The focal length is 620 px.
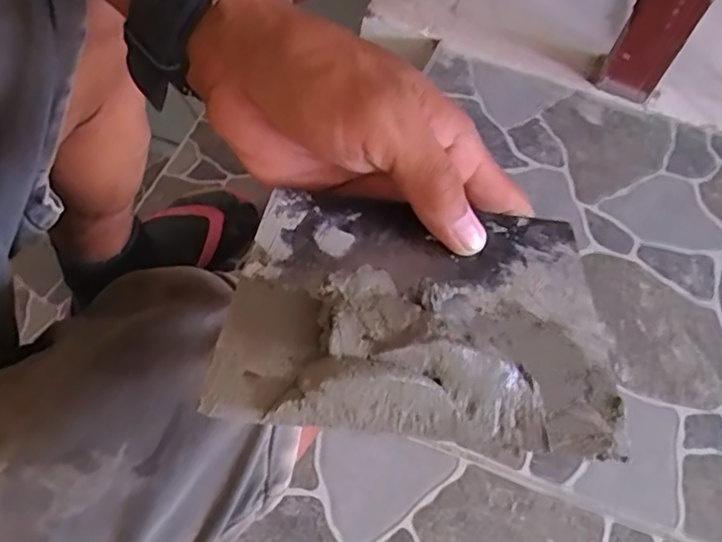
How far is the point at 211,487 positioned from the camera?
0.326 m

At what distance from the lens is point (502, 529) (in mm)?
425

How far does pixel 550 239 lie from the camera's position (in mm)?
249

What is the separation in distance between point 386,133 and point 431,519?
1.003ft

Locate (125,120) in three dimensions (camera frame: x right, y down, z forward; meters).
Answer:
(-0.157, -0.100, 0.413)

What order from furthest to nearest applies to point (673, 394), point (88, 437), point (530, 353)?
point (673, 394), point (88, 437), point (530, 353)

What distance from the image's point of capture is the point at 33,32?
28.8 cm

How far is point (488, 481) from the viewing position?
0.441 m

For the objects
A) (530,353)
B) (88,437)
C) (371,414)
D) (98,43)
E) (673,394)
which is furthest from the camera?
(673,394)

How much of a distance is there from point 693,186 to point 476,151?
1.482 ft

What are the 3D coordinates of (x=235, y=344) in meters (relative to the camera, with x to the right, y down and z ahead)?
(-0.043, 0.025, 0.212)

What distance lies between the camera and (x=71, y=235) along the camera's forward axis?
1.680ft

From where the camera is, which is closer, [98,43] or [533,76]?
[98,43]

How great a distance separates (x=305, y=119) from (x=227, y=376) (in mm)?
92

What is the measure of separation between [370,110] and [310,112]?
0.072 ft

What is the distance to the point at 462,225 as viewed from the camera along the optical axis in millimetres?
234

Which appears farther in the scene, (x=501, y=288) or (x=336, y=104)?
(x=501, y=288)

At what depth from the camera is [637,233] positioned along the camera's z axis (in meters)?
0.569

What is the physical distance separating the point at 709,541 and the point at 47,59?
50.9 centimetres

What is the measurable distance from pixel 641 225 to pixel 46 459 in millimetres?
508

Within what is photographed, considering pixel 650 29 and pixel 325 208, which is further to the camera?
pixel 650 29

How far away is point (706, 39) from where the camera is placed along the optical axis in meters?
0.635

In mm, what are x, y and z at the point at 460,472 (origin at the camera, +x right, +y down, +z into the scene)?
(71, 144, 443)
